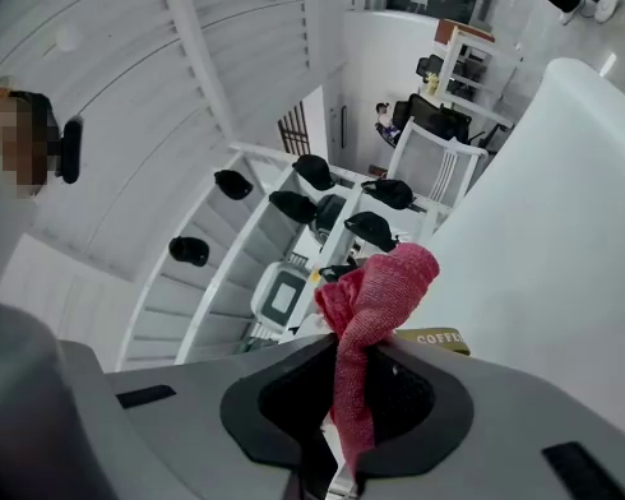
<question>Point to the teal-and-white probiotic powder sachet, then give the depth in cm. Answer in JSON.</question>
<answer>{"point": null, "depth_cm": null}</answer>
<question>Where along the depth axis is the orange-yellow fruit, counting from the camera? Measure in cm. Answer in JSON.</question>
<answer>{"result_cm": null}</answer>
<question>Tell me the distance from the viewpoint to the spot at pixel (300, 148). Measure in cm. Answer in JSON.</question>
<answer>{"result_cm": 473.8}</answer>
